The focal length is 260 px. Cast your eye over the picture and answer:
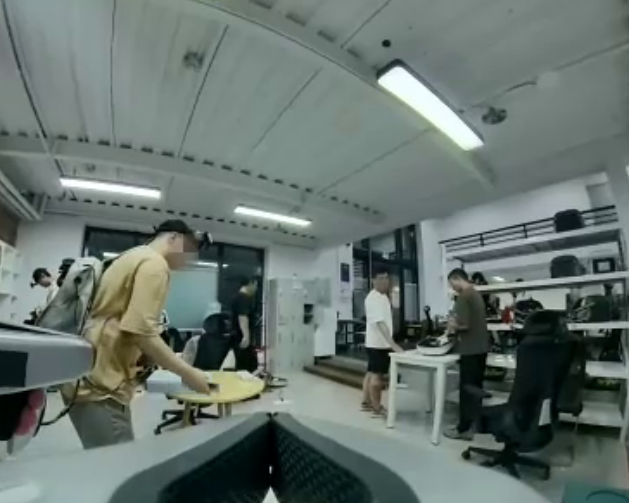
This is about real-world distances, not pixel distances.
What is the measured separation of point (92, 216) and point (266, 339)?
4016 millimetres

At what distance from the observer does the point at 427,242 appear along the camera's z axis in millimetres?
6446

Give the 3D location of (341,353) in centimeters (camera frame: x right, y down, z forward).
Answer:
(64.2, 225.9, 556.1)

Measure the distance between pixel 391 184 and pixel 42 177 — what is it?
4.917 meters

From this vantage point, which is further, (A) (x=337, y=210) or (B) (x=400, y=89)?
(A) (x=337, y=210)

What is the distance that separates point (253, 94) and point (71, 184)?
233.0 cm

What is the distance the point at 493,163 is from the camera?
9.640 feet

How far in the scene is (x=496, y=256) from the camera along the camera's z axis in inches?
116.57

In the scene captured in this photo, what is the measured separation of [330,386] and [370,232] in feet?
9.275

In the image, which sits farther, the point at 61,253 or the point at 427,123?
the point at 61,253

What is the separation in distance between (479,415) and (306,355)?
12.841ft

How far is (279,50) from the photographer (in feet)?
5.373

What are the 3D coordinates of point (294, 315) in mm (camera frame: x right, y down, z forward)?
(-373, 1240, 4948)

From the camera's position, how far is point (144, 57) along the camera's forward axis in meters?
1.457

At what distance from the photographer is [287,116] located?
7.617 feet

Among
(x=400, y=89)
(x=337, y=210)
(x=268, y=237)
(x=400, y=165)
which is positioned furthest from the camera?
(x=268, y=237)

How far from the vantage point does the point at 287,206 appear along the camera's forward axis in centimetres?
425.9

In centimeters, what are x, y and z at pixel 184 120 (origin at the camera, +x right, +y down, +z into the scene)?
(-119.0, -129.0, 219.5)

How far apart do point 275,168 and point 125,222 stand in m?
3.005

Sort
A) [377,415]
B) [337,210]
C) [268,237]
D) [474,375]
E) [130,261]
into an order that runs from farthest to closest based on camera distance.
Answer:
1. [268,237]
2. [337,210]
3. [377,415]
4. [474,375]
5. [130,261]

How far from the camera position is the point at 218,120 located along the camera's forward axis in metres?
2.263

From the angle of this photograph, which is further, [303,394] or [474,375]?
[303,394]

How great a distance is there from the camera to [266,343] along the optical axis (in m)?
4.755
